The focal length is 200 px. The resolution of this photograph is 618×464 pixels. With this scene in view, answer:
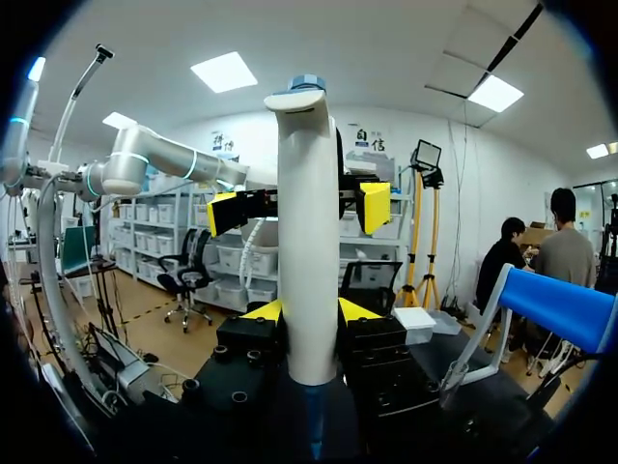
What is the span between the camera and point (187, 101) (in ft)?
6.653

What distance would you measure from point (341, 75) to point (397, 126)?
0.974 m

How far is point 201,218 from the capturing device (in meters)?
1.959

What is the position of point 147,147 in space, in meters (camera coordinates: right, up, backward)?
(-0.432, 0.207, -0.369)

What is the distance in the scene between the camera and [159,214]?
2123 millimetres

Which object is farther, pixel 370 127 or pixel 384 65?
pixel 370 127

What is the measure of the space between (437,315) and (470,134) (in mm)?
2874

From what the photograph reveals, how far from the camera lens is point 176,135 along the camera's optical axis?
106.19 inches

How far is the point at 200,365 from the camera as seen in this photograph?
106.1 cm

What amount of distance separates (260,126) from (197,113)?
111.6 centimetres

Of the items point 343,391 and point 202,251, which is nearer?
point 343,391

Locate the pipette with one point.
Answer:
[309,242]

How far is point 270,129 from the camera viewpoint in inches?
96.71

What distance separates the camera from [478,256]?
2046 millimetres

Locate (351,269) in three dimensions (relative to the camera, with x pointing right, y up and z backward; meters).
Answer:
(0.251, -0.273, -1.285)

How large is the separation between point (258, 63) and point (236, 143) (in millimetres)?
1243

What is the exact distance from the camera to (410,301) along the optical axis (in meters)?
1.635

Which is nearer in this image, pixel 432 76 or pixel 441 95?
pixel 432 76
